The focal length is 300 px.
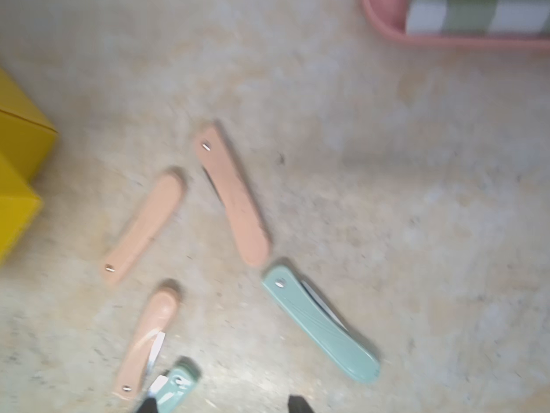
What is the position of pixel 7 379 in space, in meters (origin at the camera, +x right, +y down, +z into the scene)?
(-0.256, 0.154, 0.232)

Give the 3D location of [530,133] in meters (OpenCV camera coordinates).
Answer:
(0.149, -0.039, 0.210)

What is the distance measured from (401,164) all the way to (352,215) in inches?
1.66

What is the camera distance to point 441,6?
0.636 ft

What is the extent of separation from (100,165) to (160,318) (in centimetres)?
12.6

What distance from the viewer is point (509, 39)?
200mm

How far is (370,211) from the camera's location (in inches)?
8.42

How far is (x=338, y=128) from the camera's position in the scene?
0.215 meters

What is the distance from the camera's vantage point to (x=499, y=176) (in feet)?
0.689

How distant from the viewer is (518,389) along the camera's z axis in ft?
0.684

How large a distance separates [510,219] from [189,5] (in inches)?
9.96

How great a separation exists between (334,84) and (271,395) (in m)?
0.213

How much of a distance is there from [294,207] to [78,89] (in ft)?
0.642

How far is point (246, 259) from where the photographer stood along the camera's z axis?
0.209 m

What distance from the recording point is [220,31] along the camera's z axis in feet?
0.723

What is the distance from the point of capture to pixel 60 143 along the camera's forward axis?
0.748ft

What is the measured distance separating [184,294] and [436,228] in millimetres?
181

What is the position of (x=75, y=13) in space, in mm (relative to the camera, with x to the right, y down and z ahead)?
(-161, -144, 227)
